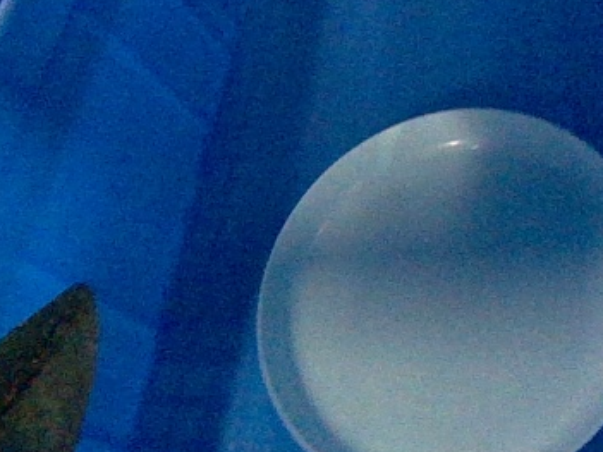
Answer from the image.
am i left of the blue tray yep
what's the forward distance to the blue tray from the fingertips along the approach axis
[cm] 32.2 centimeters
